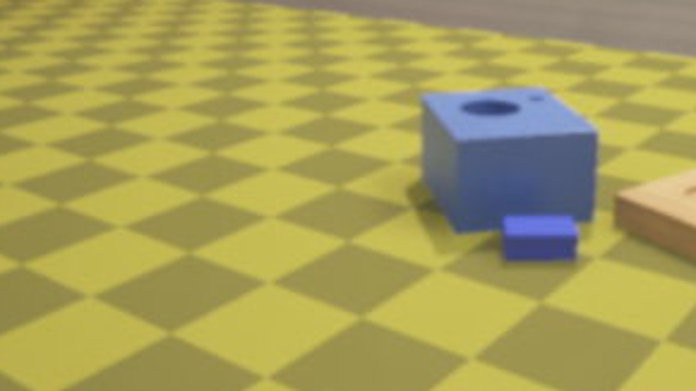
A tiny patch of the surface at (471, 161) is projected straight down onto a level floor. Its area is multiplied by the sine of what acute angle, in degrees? 0
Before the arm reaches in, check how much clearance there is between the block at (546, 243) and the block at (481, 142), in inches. 0.6
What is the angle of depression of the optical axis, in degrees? 21
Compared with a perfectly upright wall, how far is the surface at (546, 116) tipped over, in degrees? 90
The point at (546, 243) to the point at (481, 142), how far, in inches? 2.3
